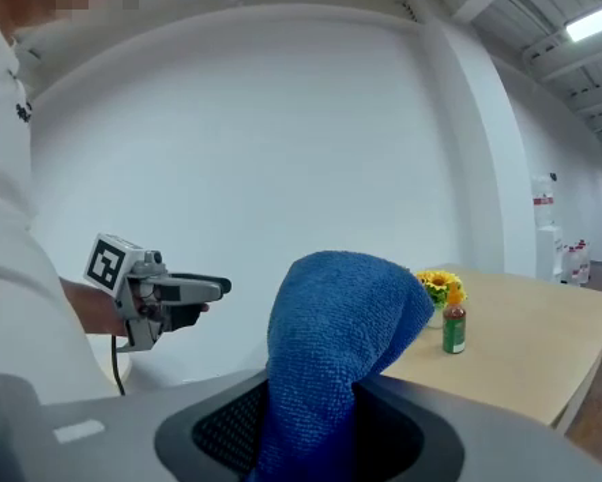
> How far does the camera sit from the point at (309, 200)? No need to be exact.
About 1.07 meters from the camera.
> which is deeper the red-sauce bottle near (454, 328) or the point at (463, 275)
The point at (463, 275) is the more distant one.
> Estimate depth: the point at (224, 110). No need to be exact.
Somewhere near 1.03 meters.
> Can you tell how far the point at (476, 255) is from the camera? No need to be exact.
About 1.17 meters.
